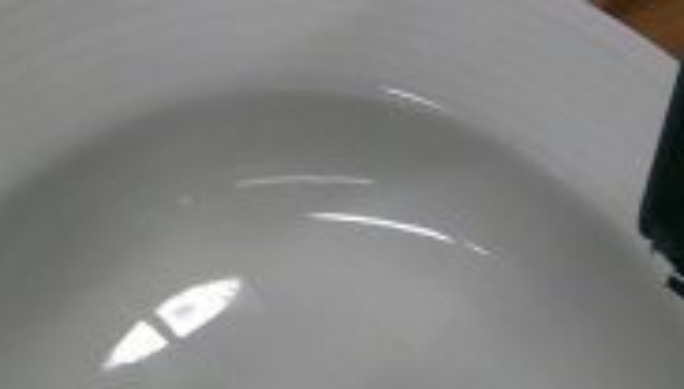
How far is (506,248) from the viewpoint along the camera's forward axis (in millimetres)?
164

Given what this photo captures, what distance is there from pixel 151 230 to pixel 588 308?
83 mm

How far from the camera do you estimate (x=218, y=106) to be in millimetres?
141

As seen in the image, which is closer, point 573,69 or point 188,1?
point 188,1

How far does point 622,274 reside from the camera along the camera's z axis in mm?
162

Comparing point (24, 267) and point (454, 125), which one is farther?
point (454, 125)

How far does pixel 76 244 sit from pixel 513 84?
0.085 meters

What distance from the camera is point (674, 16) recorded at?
209 mm

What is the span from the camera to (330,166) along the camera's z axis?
0.156 meters

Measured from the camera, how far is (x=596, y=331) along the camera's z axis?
164 millimetres

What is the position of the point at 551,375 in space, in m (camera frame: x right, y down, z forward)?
(0.038, 0.034, 0.165)

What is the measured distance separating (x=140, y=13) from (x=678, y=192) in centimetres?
8.6

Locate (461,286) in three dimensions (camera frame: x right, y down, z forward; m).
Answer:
(0.022, 0.017, 0.165)

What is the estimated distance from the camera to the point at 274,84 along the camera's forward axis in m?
0.144

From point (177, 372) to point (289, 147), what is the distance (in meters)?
0.046

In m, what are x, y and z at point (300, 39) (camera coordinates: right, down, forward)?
(-0.008, -0.028, 0.146)

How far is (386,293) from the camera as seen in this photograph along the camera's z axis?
16.1 centimetres

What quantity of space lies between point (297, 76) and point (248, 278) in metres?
0.039

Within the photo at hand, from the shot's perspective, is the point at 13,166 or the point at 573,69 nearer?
the point at 13,166

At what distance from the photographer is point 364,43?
0.492 feet
